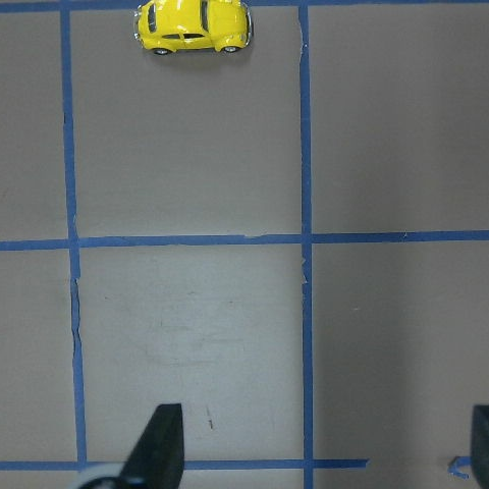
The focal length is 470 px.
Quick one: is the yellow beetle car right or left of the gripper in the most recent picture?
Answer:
Left.
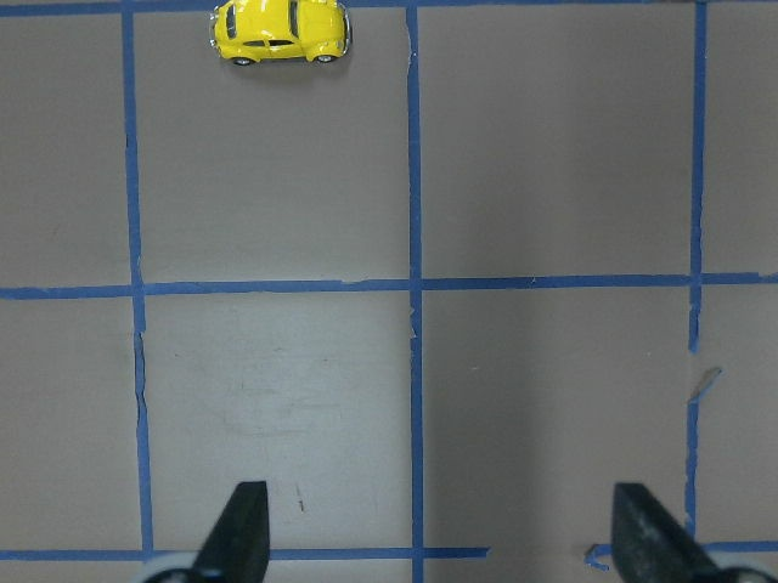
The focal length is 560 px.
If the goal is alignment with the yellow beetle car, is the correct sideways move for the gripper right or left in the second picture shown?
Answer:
Left.
